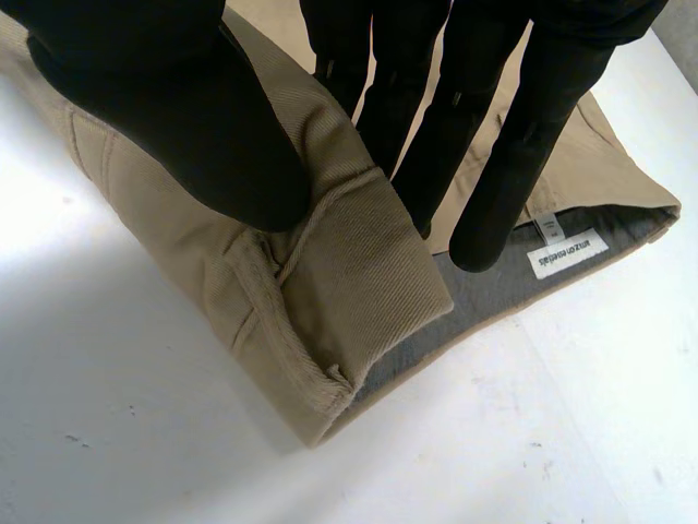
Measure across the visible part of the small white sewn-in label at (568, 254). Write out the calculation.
Physical span ~ 1.7 cm
Edges: (563, 240), (573, 265)
Apparent span = sqrt((573 - 563)**2 + (265 - 240)**2) = 27 px
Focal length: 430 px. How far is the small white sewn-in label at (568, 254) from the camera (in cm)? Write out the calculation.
Depth = focal length * physical span / apparent span = 430 * 1.7 / 27 = 27.1 cm
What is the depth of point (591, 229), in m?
0.281
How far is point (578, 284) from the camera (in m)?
0.271
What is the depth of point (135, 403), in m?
0.136
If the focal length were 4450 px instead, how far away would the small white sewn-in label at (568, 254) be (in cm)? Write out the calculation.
Depth = focal length * physical span / apparent span = 4450 * 1.7 / 27 = 280.2 cm
